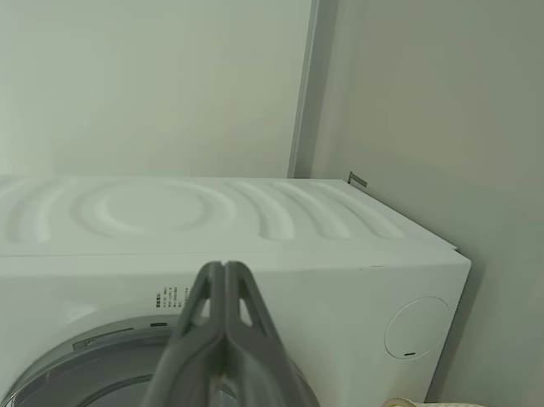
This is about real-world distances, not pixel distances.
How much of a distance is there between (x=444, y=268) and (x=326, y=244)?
15.1 centimetres

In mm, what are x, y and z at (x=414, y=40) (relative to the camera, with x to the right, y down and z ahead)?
(249, -289, 828)

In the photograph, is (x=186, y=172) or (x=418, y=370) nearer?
(x=418, y=370)

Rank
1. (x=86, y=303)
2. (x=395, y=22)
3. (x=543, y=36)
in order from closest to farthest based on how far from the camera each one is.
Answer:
1. (x=86, y=303)
2. (x=543, y=36)
3. (x=395, y=22)

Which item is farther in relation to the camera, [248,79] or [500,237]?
[248,79]

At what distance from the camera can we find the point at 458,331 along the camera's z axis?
0.62 m

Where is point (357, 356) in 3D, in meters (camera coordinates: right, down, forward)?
(0.116, 0.209, 0.551)

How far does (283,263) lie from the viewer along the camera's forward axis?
0.51 meters

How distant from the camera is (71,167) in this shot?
0.97m

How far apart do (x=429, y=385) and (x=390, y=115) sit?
1.691 feet

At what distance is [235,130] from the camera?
3.473 feet

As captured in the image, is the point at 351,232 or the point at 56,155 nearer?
the point at 351,232

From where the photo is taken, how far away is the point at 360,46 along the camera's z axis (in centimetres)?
102.1

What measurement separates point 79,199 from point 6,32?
480 millimetres

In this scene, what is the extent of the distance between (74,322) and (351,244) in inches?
15.05

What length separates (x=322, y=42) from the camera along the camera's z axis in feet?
3.57

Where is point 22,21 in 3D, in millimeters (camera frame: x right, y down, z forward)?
(-545, -402, 885)

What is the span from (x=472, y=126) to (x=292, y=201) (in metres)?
0.29

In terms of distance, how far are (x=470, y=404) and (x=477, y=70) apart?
0.47 metres

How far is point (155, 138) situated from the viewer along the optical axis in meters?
1.01

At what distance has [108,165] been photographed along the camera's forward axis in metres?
0.99

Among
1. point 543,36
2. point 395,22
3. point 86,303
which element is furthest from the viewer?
point 395,22

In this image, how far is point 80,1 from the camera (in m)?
0.91
